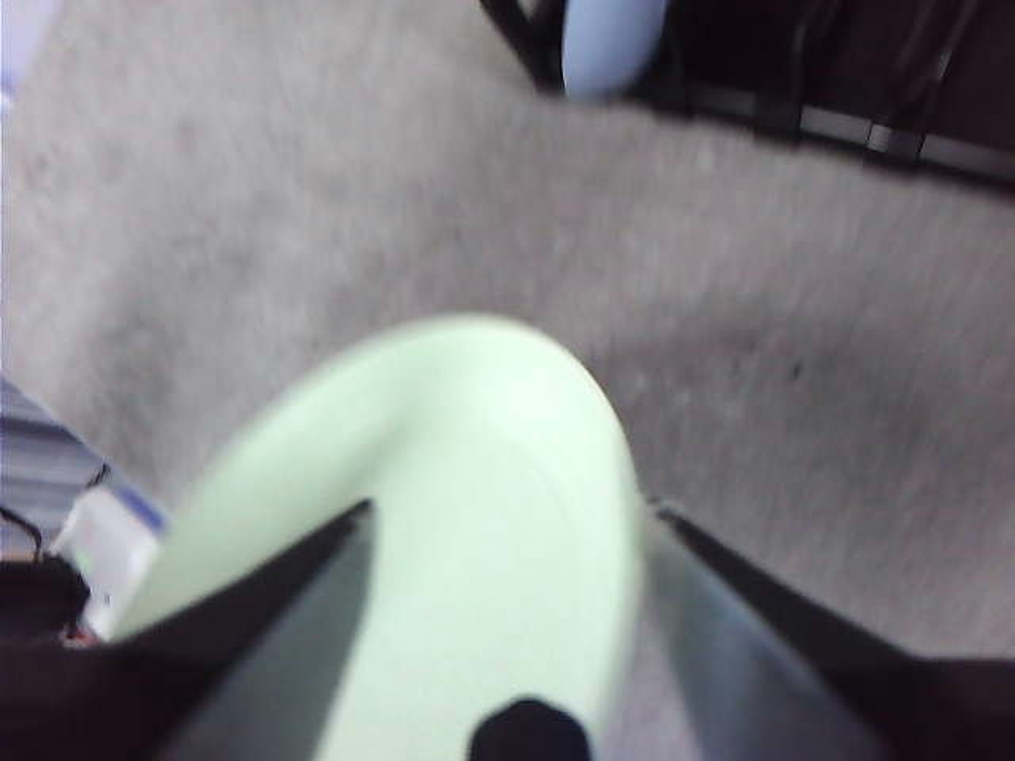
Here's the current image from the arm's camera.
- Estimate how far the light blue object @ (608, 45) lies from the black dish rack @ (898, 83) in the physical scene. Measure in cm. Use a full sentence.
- The segment joining the black dish rack @ (898, 83) and the light blue object @ (608, 45) has a length of 14.8 centimeters.
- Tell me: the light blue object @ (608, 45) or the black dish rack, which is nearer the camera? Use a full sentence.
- For the light blue object @ (608, 45) versus the black dish rack, closer to the camera is the light blue object.
